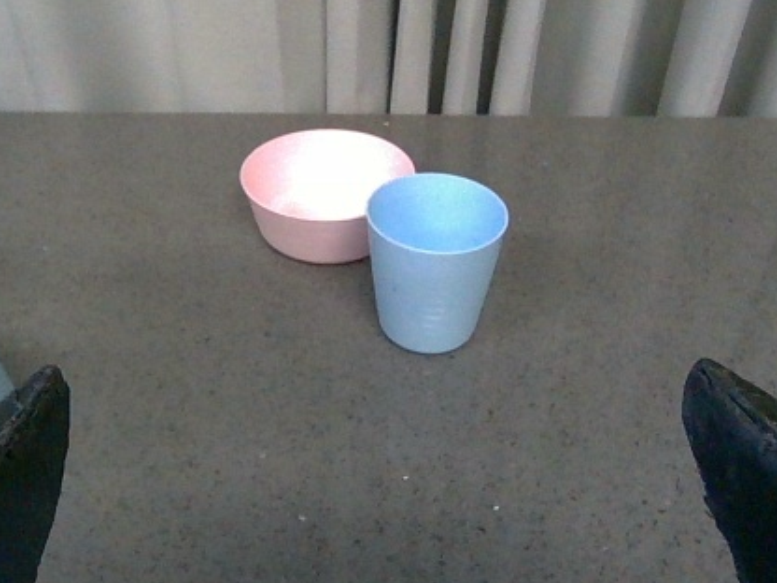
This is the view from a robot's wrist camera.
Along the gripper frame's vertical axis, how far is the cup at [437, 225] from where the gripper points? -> Down: 0.156 m.
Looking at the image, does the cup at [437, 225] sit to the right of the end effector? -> Yep.
